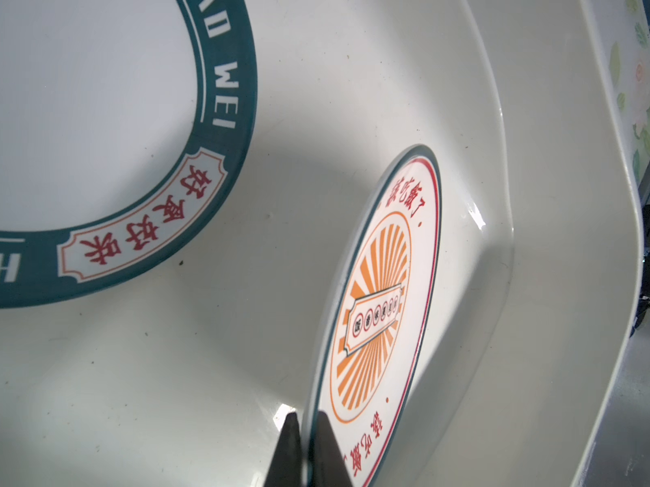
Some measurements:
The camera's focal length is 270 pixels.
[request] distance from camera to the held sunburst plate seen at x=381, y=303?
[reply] roughly 0.136 meters
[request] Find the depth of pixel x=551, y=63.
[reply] roughly 0.170 meters
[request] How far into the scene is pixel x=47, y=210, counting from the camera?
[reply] roughly 0.100 meters
